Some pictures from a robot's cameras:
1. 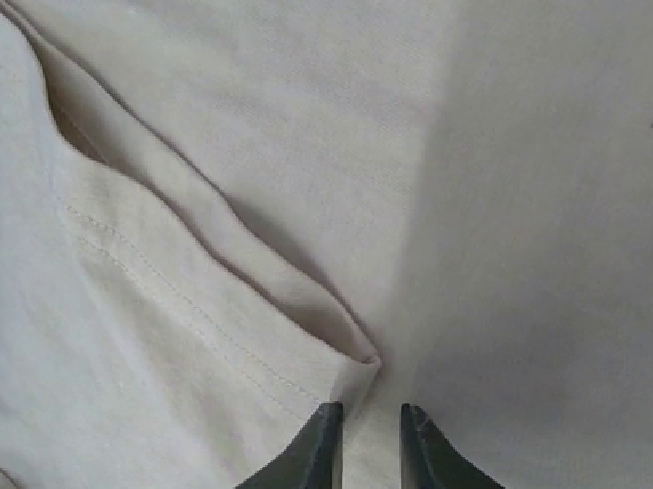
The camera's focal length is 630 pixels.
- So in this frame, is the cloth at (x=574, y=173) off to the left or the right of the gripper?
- right
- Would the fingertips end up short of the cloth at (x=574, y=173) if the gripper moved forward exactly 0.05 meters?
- no
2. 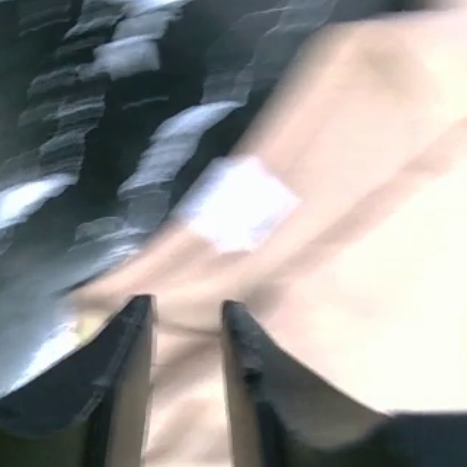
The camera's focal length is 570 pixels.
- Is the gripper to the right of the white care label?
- no
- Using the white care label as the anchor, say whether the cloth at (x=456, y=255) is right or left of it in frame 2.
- right
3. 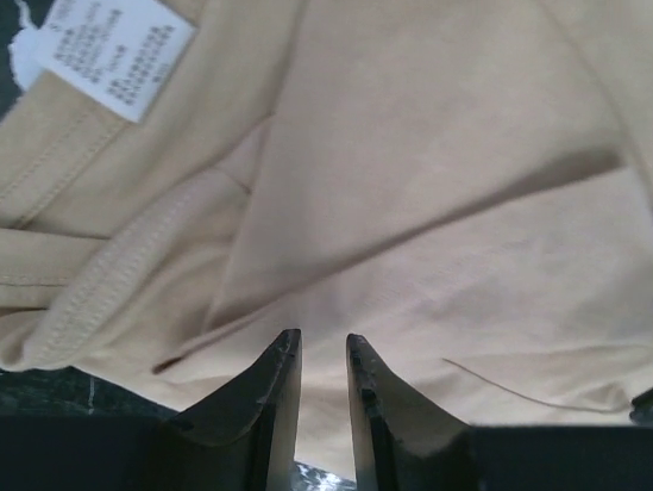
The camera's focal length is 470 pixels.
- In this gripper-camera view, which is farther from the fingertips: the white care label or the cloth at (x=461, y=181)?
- the white care label
